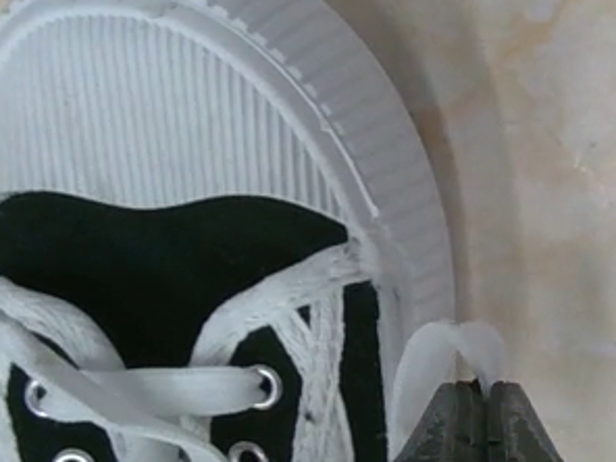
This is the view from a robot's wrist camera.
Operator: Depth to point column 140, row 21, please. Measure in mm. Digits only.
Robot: 171
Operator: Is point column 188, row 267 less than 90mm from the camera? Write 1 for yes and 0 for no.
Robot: 0
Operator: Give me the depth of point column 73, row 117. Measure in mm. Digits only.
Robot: 179
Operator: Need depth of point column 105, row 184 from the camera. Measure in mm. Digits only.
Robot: 180
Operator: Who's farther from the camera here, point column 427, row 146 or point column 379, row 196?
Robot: point column 427, row 146
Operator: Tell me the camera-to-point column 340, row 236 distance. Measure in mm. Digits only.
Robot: 170
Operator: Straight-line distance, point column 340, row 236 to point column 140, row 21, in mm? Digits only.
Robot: 51
